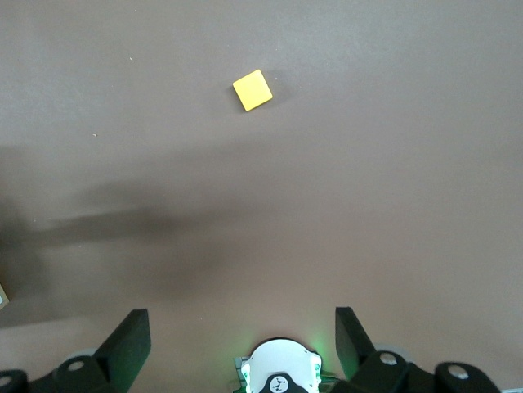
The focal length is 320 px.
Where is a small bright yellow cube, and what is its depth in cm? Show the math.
Position in the image: (253, 90)
Edges: (245, 76), (260, 104)
Apparent size = sqrt((260 - 245)^2 + (104 - 76)^2) = 32 px
Real size: about 4.9 cm
Depth = focal length * real size / apparent size = 320 * 4.9 / 32 = 49.0 cm
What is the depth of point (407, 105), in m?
0.562
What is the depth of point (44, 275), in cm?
67.8
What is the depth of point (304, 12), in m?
0.518
